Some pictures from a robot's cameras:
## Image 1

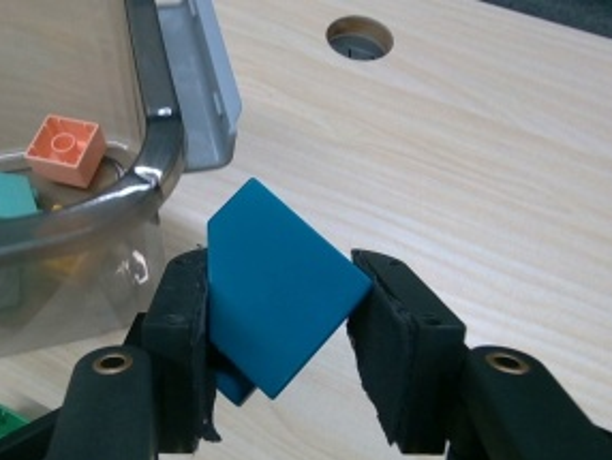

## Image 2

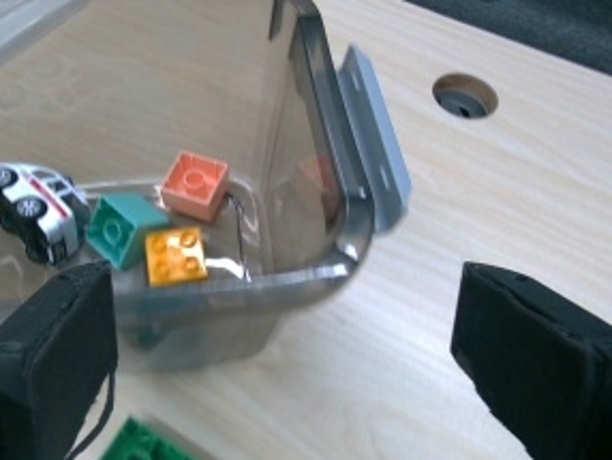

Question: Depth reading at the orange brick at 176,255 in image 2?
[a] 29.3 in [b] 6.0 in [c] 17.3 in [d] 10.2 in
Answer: d

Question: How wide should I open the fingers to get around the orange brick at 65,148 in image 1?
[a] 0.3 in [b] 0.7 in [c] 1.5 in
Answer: c

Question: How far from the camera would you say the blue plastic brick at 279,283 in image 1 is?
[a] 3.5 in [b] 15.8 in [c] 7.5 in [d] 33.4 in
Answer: a

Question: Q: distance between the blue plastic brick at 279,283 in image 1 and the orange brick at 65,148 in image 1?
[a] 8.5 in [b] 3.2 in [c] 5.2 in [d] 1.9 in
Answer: a

